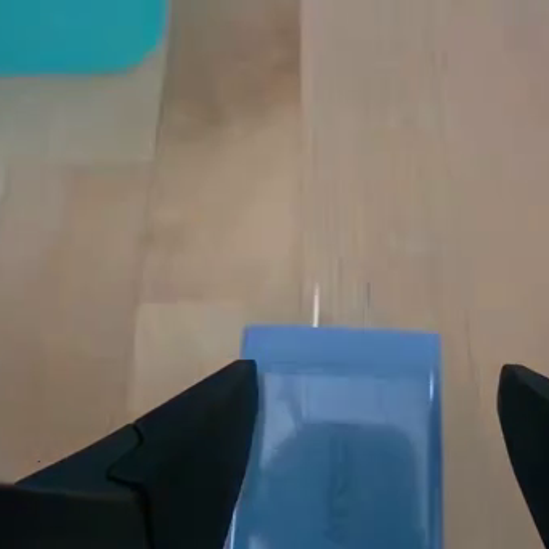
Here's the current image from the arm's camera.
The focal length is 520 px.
Query: Robot: what's my move to the lavender-blue plug-like block @ <339, 434> in my own frame, on all axes? Measure in mm. Number only. Count left and up and forward as positive.
Result: [8, -5, -11]
